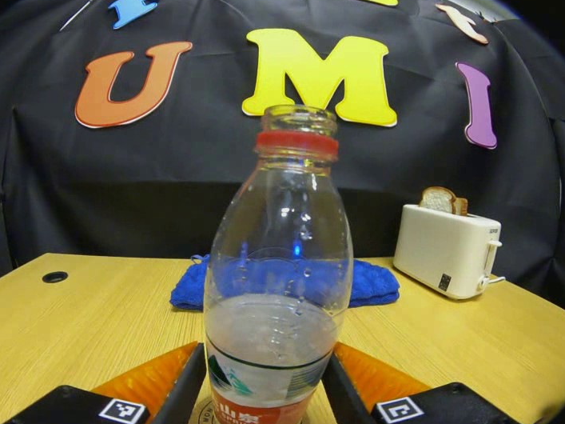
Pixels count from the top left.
Input: distance from camera to pixel column 248, row 365?
Output: Roughly 8 cm.
Input: Which has the larger distance to the camera, pixel column 284, row 210 or pixel column 89, row 287?
Output: Pixel column 89, row 287.
Input: Quick one: depth of pixel column 403, row 163?
Output: Roughly 53 cm.
Input: What's the spatial distance between pixel column 403, row 163 and pixel column 248, row 365?
Output: Roughly 57 cm.
Input: What depth does the camera see pixel column 395, row 138 at?
Output: Roughly 52 cm.
